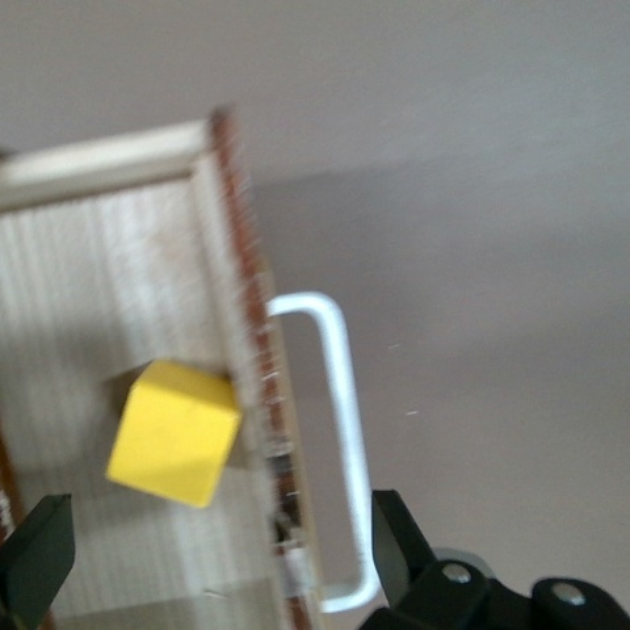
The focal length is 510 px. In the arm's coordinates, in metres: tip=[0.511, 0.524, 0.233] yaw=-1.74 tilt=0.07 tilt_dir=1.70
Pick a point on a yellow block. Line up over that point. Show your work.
Yellow block: pixel (179, 427)
Spot straight below the gripper: (241, 430)
Error right in the picture ≈ -0.027 m
Error up in the picture ≈ 0.003 m
Picture right, in the arm's axes = (cos(yaw), sin(yaw)) = (cos(-1.74), sin(-1.74)) = (-0.168, -0.986)
Picture up, in the arm's axes = (-sin(yaw), cos(yaw)) = (0.986, -0.168)
Move = error right × picture right + error up × picture up = -0.027 × (-0.168, -0.986) + 0.003 × (0.986, -0.168) = (0.007, 0.026) m
New position = tip + move = (0.511, 0.524) + (0.007, 0.026) = (0.518, 0.550) m
Length of the move = √(0.007² + 0.026²) = 0.027 m
Lined up before moving (within 0.02 m)? 0.027 ≥ 0.02, so no
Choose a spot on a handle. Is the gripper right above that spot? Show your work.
Handle: pixel (353, 593)
Spot straight below the gripper: (241, 430)
Error right in the picture ≈ 0.055 m
Error up in the picture ≈ -0.097 m
Picture right, in the arm's axes = (cos(yaw), sin(yaw)) = (cos(-1.74), sin(-1.74)) = (-0.168, -0.986)
Picture up, in the arm's axes = (-sin(yaw), cos(yaw)) = (0.986, -0.168)
Move = error right × picture right + error up × picture up = 0.055 × (-0.168, -0.986) + (-0.097) × (0.986, -0.168) = (-0.105, -0.038) m
New position = tip + move = (0.511, 0.524) + (-0.105, -0.038) = (0.406, 0.486) m
Length of the move = √((-0.105)² + (-0.038)²) = 0.112 m
Lined up (within 0.02 m)? 0.112 ≥ 0.02, so no
